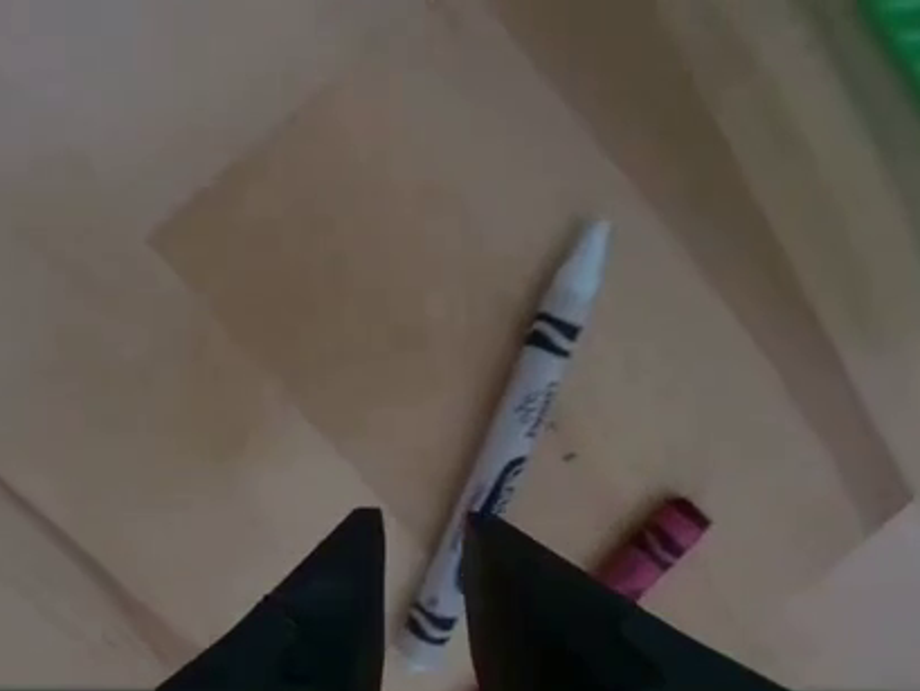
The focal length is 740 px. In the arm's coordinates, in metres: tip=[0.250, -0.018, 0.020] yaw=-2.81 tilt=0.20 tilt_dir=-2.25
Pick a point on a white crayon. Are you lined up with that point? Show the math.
White crayon: at (511, 442)
Where the gripper would land: (388, 467)
Offset right in the picture ≈ 0.023 m
Offset up in the picture ≈ 0.005 m
Picture right, in the arm's axes = (cos(yaw), sin(yaw)) = (cos(-2.81), sin(-2.81)) = (-0.946, -0.326)
Picture up, in the arm's axes = (-sin(yaw), cos(yaw)) = (0.326, -0.946)
Move = offset right * picture right + offset up * picture up = 0.023 * (-0.946, -0.326) + 0.005 * (0.326, -0.946) = (-0.020, -0.012) m
New position = tip + move = (0.250, -0.018) + (-0.020, -0.012) = (0.230, -0.030) m
Length of the move = sqrt((-0.020)^2 + (-0.012)^2) = 0.023 m
Lined up (within 0.02 m)? 0.023 >= 0.02, so no
